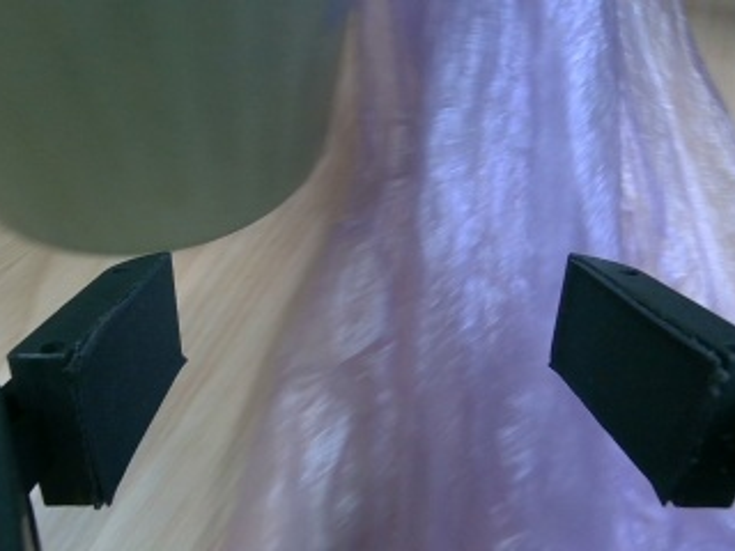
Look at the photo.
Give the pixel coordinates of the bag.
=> (485,285)
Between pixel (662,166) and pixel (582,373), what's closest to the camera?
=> pixel (582,373)
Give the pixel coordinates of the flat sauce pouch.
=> No flat sauce pouch in view.
